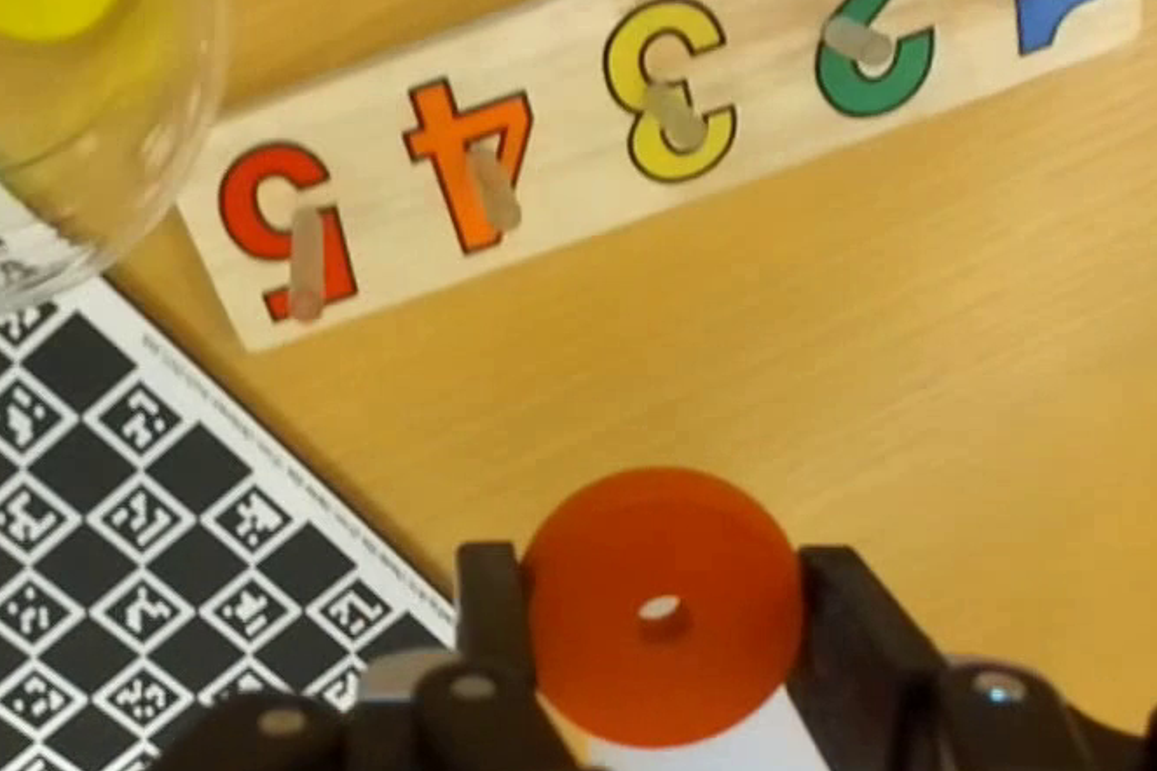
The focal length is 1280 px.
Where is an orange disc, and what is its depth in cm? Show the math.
Position in the image: (660, 555)
Edges: (653, 470), (677, 745)
Size in the image = √((677 - 653)² + (745 - 470)²) = 276 px
True size ≈ 3.7 cm
Distance = focal length × true size / size in the image = 1280 × 3.7 / 276 = 17.2 cm
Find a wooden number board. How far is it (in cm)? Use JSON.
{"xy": [529, 93], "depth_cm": 27.9}
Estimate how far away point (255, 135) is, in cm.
27.8
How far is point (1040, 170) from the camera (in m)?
0.314
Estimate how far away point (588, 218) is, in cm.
29.5
